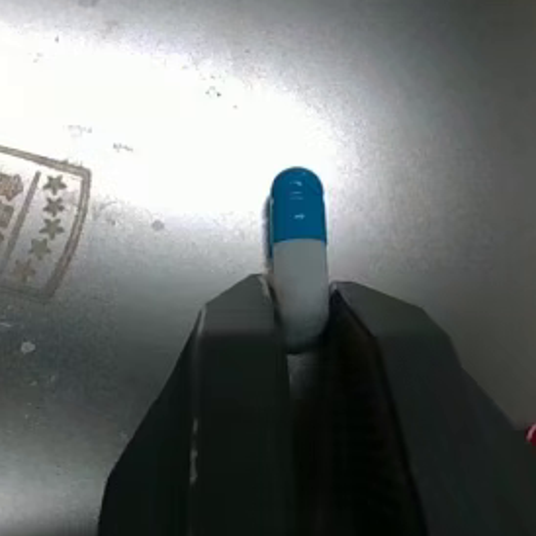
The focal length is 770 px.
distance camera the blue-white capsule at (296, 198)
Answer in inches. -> Seen from the camera, the blue-white capsule at (296, 198) lies at a depth of 4.0in.
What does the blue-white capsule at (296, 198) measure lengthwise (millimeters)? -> The true length of the blue-white capsule at (296, 198), not its pixel size, is 24mm.
